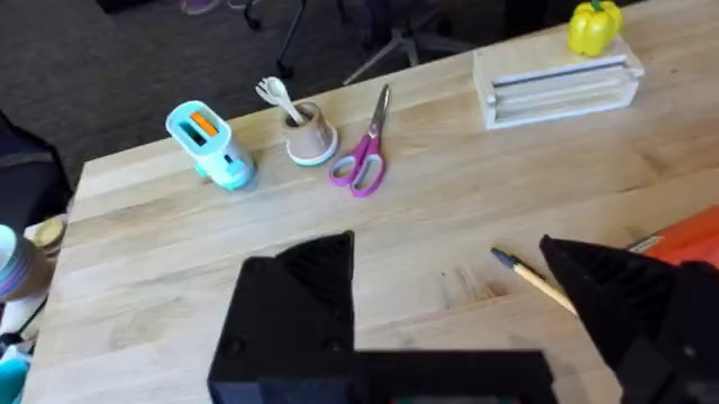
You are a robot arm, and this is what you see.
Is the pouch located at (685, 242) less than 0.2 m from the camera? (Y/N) N
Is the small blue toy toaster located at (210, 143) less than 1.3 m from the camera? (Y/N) Y
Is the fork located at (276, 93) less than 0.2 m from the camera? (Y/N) N
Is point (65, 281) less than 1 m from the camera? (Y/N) Y
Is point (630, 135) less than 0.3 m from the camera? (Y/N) N
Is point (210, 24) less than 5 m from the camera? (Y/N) Y
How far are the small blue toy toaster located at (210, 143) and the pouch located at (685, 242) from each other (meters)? 0.527 m
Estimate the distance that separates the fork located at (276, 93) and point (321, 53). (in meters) 1.565 m
